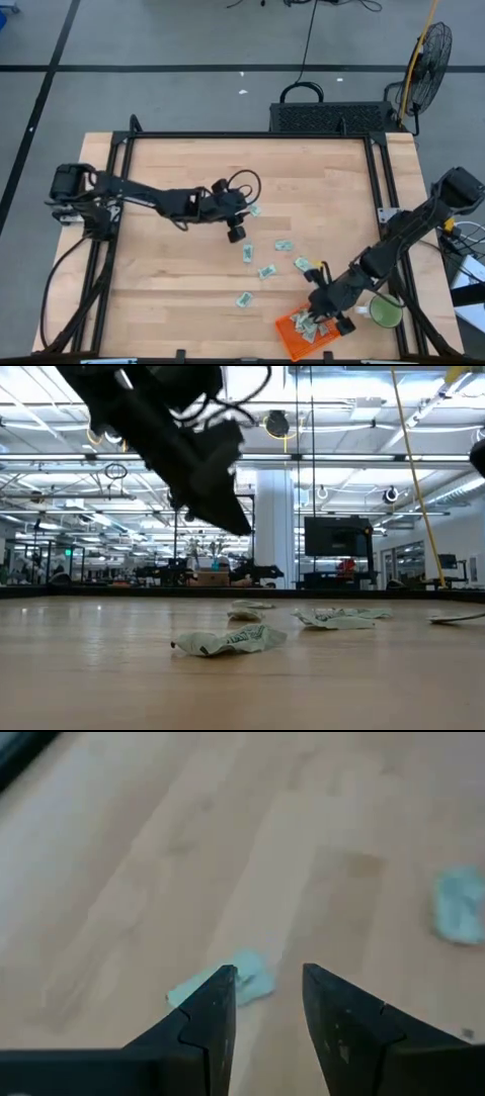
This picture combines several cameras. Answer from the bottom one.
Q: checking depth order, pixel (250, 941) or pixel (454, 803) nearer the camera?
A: Pixel (250, 941).
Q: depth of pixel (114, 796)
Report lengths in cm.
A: 29.5 cm.
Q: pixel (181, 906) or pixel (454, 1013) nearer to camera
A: Pixel (454, 1013).
